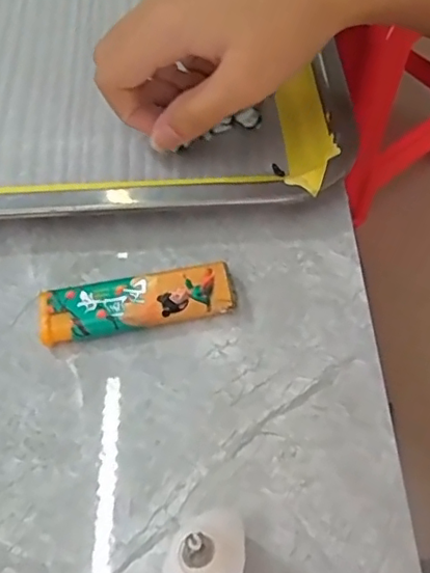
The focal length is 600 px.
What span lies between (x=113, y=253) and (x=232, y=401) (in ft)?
0.275

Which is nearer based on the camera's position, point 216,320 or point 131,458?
point 131,458

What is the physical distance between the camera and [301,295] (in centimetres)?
25.7

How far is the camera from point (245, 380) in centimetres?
24.0

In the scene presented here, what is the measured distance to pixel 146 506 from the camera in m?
0.219

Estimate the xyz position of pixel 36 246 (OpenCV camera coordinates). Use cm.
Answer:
(-8.0, -1.9, 26.9)

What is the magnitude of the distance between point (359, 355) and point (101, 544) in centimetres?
11.7

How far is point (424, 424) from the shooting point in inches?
48.11

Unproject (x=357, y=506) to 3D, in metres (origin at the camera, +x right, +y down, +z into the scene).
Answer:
(0.050, 0.076, 0.218)

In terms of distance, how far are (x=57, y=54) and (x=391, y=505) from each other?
28.2 cm

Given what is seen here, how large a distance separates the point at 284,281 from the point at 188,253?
1.74 inches

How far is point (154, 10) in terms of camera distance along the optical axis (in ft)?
0.797

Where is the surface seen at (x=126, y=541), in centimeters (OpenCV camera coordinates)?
(-3.0, 8.5, 21.3)

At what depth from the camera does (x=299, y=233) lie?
272 millimetres

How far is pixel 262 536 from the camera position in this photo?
8.42 inches

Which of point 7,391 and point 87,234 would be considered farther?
point 87,234

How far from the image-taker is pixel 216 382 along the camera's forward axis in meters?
0.239

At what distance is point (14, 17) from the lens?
346mm

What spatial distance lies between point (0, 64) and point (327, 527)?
11.13 inches

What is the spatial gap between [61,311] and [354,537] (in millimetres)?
135
